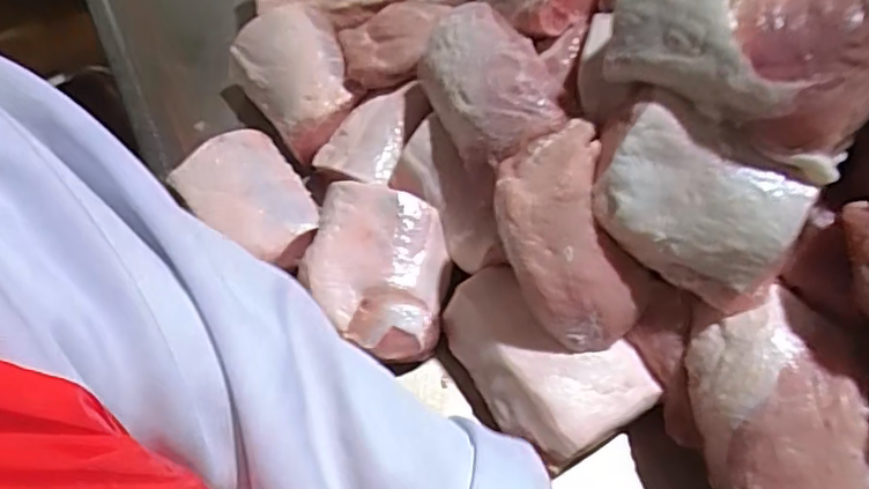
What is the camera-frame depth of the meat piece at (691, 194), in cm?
53.1
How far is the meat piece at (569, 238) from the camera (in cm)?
56.5
